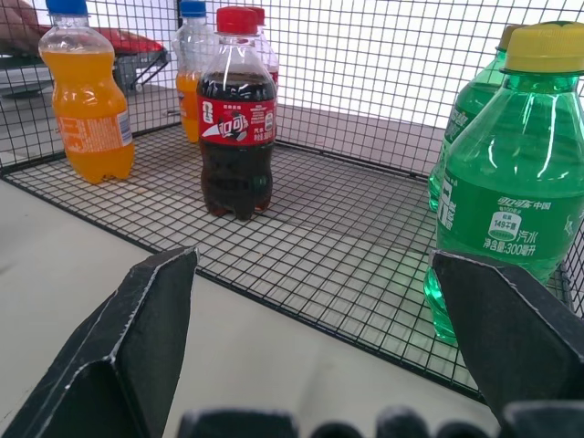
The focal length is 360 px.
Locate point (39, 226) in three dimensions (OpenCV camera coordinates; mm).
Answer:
(-199, 7, 288)

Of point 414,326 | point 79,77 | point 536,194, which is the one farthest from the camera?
point 79,77

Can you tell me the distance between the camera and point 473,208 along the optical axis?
0.17 metres

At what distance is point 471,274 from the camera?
3.32 inches

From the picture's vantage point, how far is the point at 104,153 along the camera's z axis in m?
0.35

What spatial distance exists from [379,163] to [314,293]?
0.27 m

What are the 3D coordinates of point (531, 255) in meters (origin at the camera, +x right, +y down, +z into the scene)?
(0.110, 0.016, 0.161)

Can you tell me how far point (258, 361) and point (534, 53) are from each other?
18.9 cm

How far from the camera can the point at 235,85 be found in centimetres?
27.4

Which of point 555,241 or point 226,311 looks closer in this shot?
point 555,241

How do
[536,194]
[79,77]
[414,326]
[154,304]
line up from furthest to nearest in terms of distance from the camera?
[79,77] > [414,326] > [536,194] > [154,304]

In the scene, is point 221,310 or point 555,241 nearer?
point 555,241

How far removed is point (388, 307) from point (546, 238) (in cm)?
10.4

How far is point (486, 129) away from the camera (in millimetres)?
162

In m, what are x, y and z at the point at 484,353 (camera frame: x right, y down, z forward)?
(0.044, 0.030, 0.080)

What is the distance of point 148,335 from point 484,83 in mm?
299

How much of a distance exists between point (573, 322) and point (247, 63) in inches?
10.53

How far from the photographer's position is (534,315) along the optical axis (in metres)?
0.07

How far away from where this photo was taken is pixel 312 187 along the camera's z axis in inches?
15.24

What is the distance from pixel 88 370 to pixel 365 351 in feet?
0.56

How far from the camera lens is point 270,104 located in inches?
11.51

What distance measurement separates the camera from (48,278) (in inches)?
9.34

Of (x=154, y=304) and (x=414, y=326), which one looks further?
(x=414, y=326)
